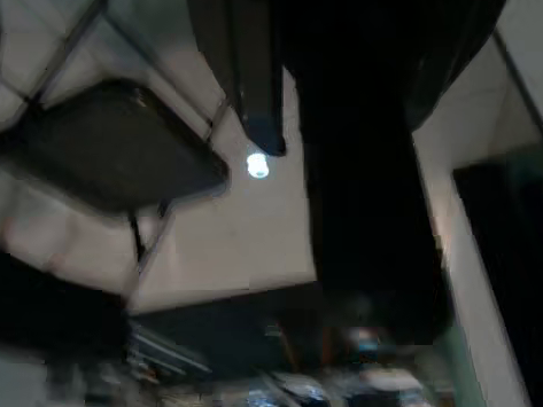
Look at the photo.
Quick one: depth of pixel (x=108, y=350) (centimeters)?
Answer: 97.5
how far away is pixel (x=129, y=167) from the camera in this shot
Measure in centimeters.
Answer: 89.9
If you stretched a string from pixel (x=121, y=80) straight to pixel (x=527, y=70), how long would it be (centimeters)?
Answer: 70.1
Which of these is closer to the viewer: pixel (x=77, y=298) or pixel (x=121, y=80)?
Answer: pixel (x=121, y=80)
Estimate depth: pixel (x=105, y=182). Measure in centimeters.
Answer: 93.3
